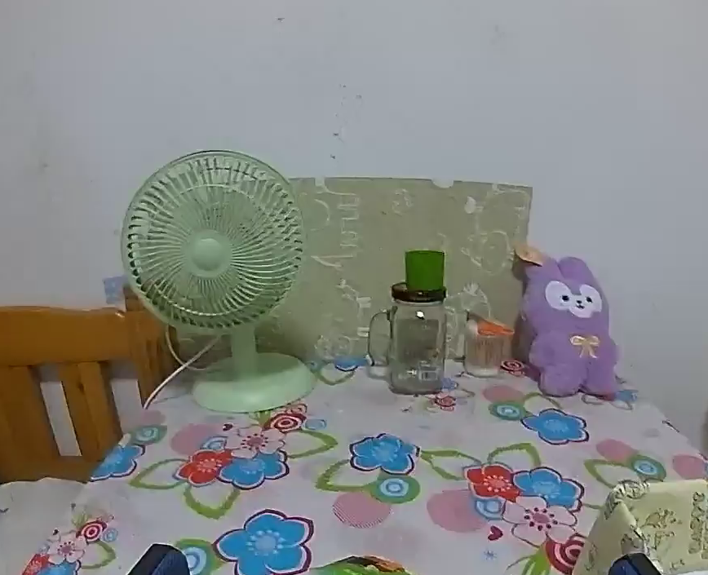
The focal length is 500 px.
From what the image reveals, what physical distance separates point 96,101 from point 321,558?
0.75 metres

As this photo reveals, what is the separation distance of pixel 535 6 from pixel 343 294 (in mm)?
562

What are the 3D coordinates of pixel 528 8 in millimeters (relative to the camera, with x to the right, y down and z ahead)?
(255, -458, 674)

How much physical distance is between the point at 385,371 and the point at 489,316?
0.625ft

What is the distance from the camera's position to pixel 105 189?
737 millimetres

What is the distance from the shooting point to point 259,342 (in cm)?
78.9

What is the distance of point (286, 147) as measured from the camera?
73.0 cm

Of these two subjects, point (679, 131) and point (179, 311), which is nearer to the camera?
point (179, 311)

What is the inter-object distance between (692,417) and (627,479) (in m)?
0.54

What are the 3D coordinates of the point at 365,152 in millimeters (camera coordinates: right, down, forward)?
(15, -203, 730)

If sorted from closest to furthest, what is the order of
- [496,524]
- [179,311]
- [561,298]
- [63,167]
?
[496,524]
[179,311]
[561,298]
[63,167]

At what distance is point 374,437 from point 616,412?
32.7cm

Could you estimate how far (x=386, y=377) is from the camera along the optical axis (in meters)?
0.71

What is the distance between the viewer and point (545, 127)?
2.343ft

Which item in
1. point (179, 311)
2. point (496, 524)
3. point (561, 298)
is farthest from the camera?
point (561, 298)

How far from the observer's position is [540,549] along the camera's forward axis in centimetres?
34.5

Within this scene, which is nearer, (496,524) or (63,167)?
(496,524)

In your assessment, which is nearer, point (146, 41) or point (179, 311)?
point (179, 311)

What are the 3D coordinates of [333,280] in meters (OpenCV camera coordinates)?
(-0.032, -0.010, 0.770)

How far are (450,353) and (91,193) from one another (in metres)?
0.64

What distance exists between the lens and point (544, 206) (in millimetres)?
740

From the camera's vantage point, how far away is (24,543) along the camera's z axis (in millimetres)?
451

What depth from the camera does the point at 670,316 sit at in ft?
2.51
